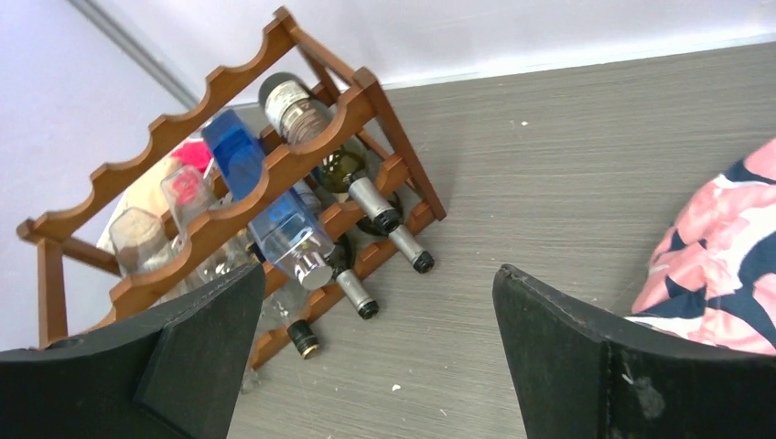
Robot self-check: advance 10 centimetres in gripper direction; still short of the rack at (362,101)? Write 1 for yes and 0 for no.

1

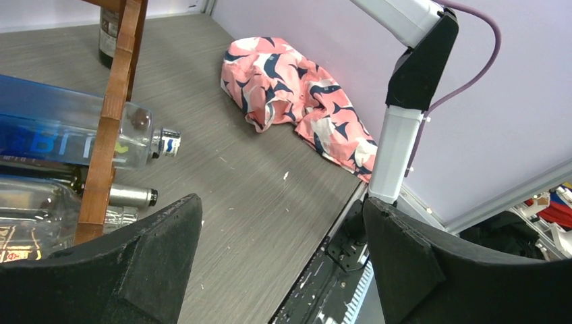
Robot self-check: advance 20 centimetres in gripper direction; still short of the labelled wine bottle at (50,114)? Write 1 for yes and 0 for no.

0

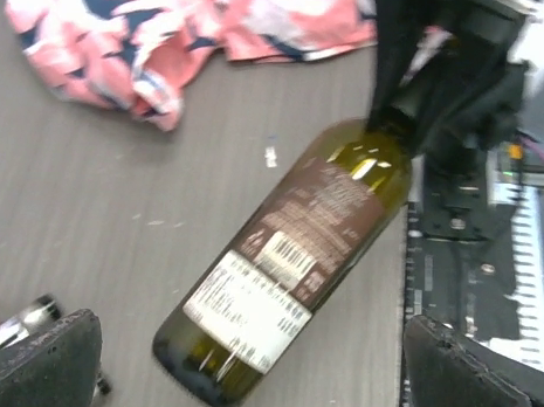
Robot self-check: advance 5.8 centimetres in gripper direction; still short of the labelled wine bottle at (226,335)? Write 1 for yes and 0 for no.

1

